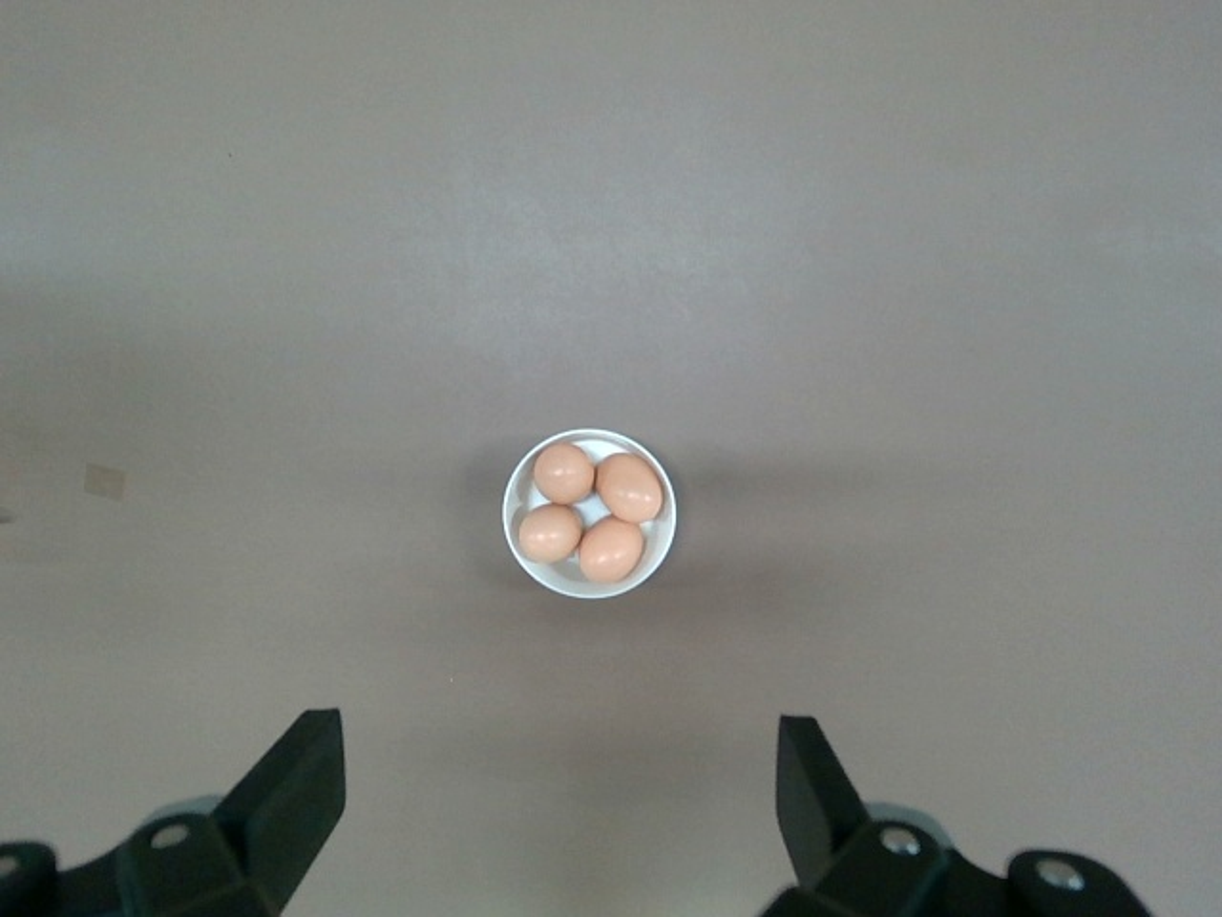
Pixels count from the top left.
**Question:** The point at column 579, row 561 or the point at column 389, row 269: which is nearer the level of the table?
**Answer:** point at column 389, row 269

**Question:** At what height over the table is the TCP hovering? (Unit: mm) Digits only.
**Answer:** 390

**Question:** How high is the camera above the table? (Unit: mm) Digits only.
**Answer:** 542

